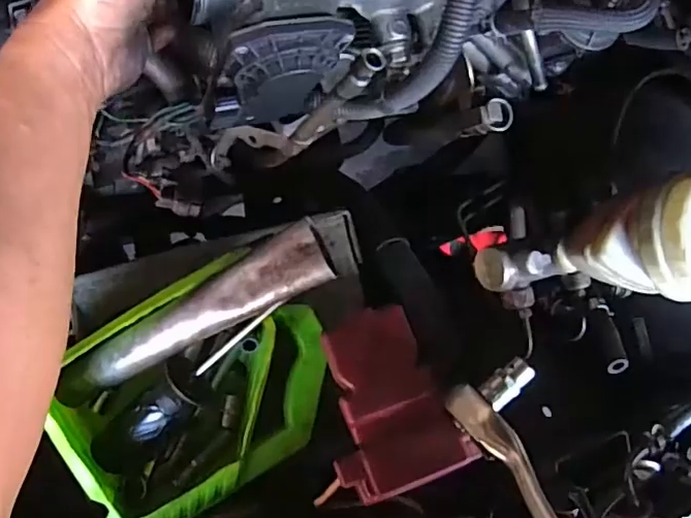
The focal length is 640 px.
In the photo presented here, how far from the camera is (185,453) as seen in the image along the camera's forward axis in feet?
1.60

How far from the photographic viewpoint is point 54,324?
267 mm

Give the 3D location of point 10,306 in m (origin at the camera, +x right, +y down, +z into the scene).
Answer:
(-0.136, 0.016, 0.233)

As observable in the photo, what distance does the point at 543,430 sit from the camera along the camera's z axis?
1.859 ft

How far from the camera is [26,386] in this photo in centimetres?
24.5

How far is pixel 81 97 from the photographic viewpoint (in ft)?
0.93

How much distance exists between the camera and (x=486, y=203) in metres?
0.60

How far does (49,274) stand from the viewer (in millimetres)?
260

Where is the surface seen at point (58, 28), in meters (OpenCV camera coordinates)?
(-0.133, -0.112, 0.265)

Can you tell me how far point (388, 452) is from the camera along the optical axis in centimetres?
32.3

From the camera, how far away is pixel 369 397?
0.33 meters
